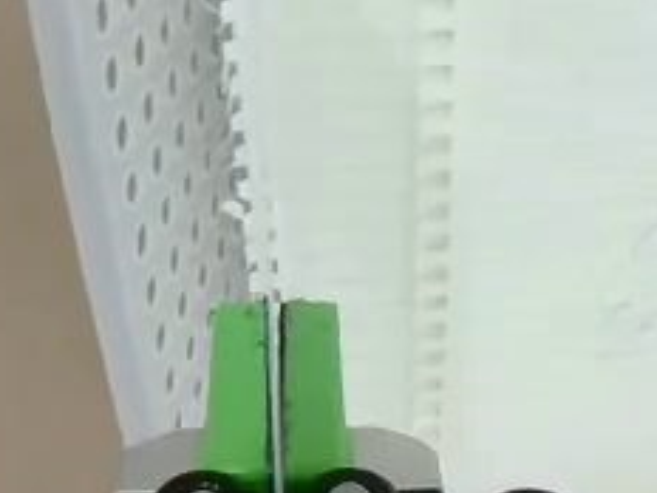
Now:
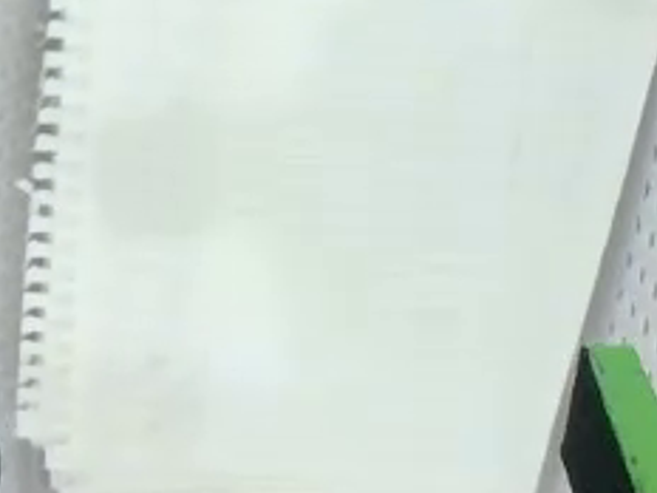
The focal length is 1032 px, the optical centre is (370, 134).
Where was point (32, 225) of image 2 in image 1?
[250, 254]
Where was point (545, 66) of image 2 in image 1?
out of view
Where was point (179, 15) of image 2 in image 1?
out of view
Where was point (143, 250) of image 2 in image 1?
[399, 256]
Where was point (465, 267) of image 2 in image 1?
out of view
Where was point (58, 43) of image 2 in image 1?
[231, 29]
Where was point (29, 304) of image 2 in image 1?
hidden
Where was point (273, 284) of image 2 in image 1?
[569, 274]
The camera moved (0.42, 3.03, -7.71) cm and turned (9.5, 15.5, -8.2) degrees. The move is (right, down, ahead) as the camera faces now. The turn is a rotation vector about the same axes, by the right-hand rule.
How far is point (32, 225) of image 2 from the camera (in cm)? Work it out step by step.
Match in image 1: (250, 254)
Lens distortion: too large to triangulate
Estimated depth: about 30.2 cm
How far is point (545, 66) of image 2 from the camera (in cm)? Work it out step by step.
Match in image 1: out of view, so can't triangulate
Estimated depth: about 30.7 cm
